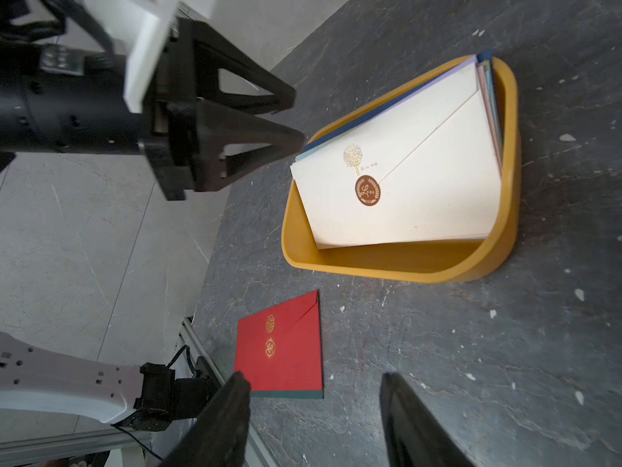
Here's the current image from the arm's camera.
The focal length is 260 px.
[request] So is point 70,240 further from the camera than 1000 mm, would you say? Answer yes or no.
[reply] no
[request] What is the distance between the camera and point 374,34, in millimetres?
[reply] 400 mm
[request] How far is point 436,388 from me, looking through this camera, in millimetres?
[reply] 210 mm
[request] Need depth of point 535,183 from the camera. (in millimetres)
[reply] 192 mm
[request] How far is point 110,318 from where the picture was taken, in millimetres?
[reply] 686 mm
[request] Which object lies further away from the lens, point 603,366 or point 339,452?
[reply] point 339,452
[request] how far is point 374,34 from point 70,240 in real life
(in millimetres)
[reply] 765 mm
